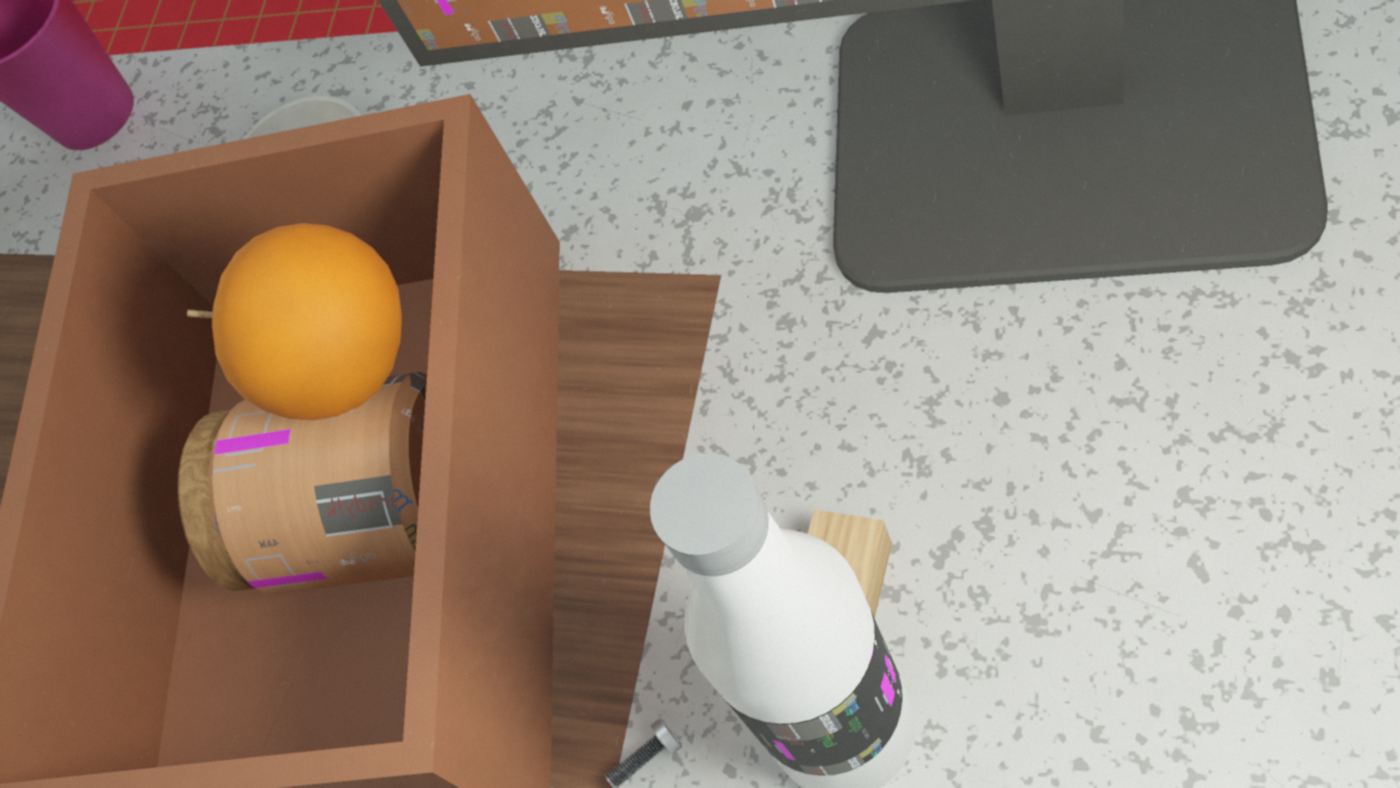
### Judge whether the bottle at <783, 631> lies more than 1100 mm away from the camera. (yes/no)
no

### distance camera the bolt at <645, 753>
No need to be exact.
602 mm

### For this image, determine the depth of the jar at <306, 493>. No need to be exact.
610 mm

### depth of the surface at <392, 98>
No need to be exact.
826 mm

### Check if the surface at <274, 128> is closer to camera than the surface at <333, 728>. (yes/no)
no

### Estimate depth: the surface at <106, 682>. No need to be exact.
637 mm

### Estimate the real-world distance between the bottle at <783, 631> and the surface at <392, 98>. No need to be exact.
494 mm

